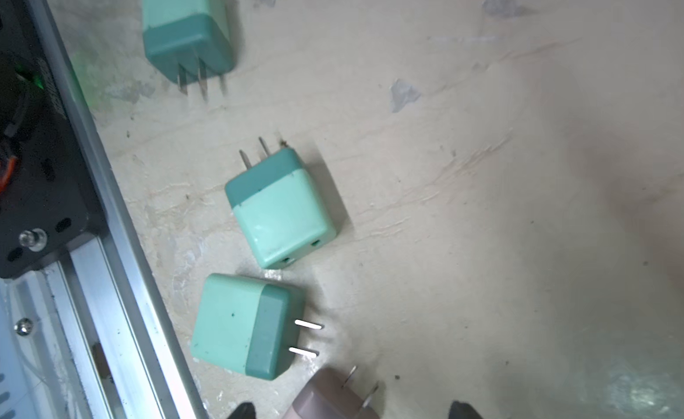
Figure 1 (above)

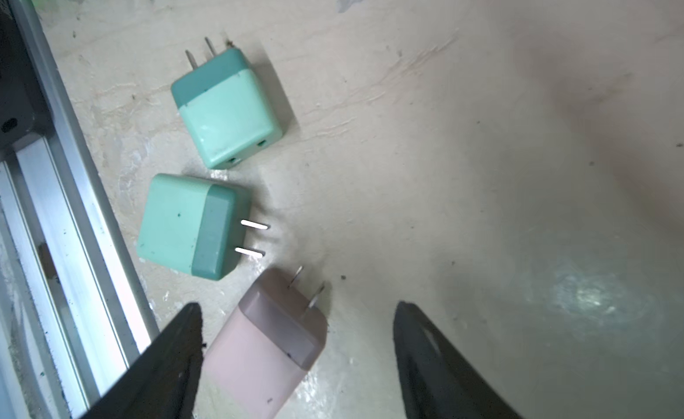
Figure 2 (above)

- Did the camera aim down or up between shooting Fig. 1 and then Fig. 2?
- Down
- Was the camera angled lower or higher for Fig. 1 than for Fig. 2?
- Higher
